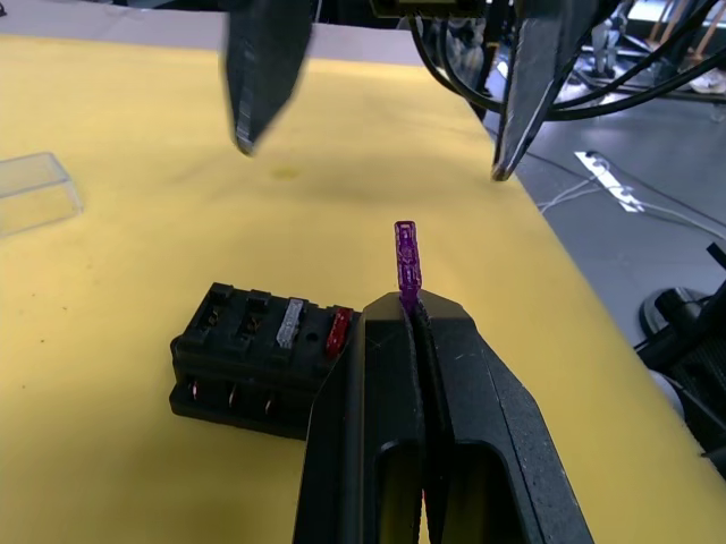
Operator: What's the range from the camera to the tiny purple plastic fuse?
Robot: roughly 10.4 centimeters
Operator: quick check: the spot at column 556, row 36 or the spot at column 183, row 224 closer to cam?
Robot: the spot at column 556, row 36
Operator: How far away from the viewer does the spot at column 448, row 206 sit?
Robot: roughly 27.6 centimeters
